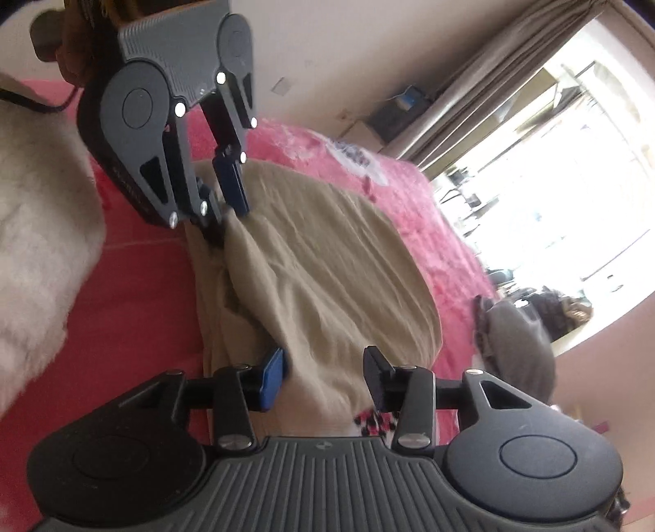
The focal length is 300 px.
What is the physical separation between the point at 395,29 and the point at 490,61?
0.622 meters

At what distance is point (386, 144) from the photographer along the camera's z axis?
1.638 meters

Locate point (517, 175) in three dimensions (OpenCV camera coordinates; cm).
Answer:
(197.4, -105.7, 255.2)

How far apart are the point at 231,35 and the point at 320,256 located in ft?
0.593

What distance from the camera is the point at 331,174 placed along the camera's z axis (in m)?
0.465

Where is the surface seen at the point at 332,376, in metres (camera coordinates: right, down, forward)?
(0.004, 0.065, 0.193)

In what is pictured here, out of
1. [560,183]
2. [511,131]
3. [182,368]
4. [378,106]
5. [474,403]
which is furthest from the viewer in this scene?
[560,183]

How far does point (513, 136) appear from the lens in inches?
79.45

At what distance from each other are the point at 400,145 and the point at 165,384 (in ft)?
5.794

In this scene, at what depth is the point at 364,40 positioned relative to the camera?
1.081 m

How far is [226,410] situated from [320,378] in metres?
0.121

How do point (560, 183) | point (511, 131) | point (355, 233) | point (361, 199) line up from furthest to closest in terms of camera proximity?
1. point (560, 183)
2. point (511, 131)
3. point (361, 199)
4. point (355, 233)

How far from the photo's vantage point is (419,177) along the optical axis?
940 mm

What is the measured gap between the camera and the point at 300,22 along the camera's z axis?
0.870m

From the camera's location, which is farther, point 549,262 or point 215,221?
point 549,262

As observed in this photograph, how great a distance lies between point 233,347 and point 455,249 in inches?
29.36

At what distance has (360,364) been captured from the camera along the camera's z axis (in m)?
0.216

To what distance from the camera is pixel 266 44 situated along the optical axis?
2.980 ft

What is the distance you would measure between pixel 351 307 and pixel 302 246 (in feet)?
0.207

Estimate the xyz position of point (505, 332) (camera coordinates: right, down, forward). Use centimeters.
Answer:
(37.4, 11.4, 54.6)

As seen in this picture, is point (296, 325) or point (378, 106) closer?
point (296, 325)

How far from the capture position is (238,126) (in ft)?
0.565

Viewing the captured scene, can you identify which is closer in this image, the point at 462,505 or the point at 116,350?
the point at 462,505
